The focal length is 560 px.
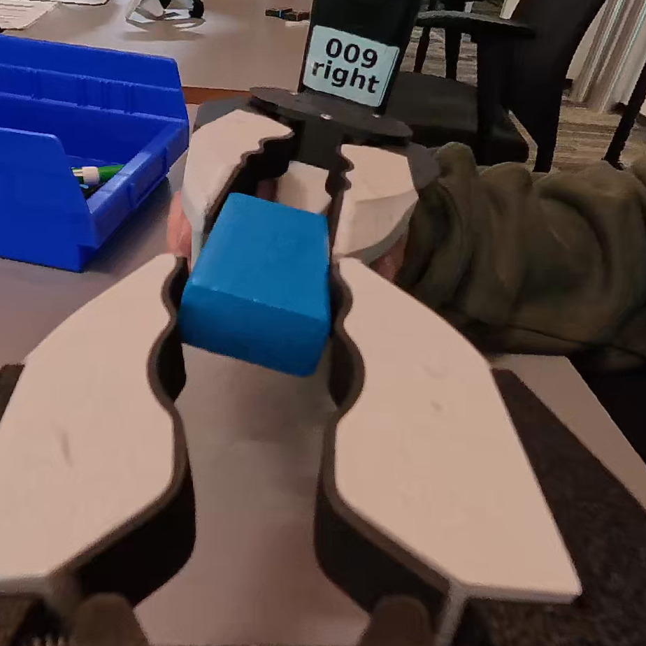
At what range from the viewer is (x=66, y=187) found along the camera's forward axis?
329 millimetres

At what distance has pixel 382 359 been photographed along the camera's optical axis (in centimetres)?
9.6

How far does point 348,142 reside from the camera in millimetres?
235

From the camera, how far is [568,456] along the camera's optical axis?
0.08m

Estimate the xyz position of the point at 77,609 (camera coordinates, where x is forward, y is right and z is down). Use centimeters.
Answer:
(6.1, -2.8, 3.2)

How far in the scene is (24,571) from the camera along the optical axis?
0.195ft

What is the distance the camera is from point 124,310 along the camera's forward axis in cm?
10.2

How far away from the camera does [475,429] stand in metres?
0.08

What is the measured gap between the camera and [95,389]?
8.4 centimetres

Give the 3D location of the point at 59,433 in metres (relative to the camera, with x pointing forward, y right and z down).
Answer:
(0.076, -0.038, 0.016)

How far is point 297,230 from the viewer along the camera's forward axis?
5.36 inches
